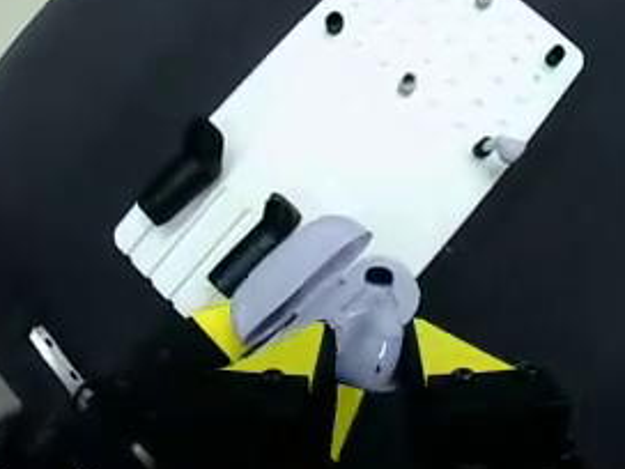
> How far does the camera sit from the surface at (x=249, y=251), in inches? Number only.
11
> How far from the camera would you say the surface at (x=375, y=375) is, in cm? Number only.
12
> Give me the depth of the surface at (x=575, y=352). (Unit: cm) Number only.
27
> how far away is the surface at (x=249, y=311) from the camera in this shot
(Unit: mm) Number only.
135
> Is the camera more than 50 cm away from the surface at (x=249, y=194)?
no
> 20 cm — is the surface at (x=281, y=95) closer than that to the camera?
no
